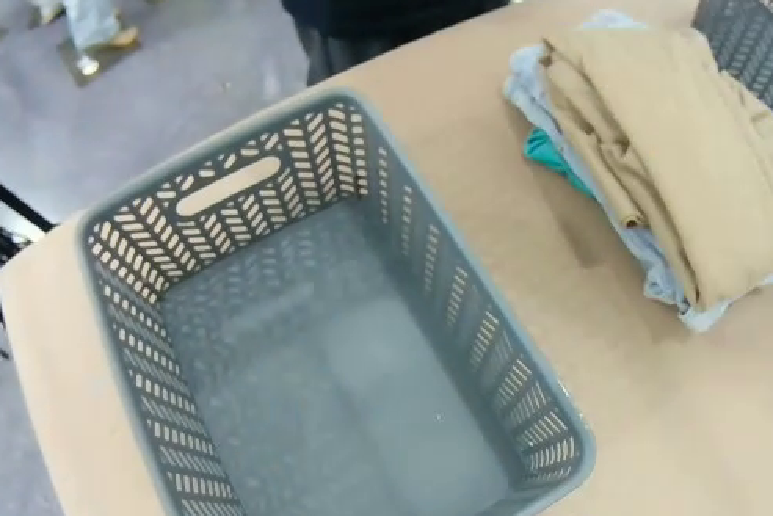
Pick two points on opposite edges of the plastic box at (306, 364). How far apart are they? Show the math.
True size ~ 22.1 cm
Opposite edges: (144, 456), (479, 268)
Size in the image = sqrt((479 - 144)**2 + (456 - 268)**2) = 384 px
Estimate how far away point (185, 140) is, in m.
1.58
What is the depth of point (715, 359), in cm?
41.9
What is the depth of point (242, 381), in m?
0.43
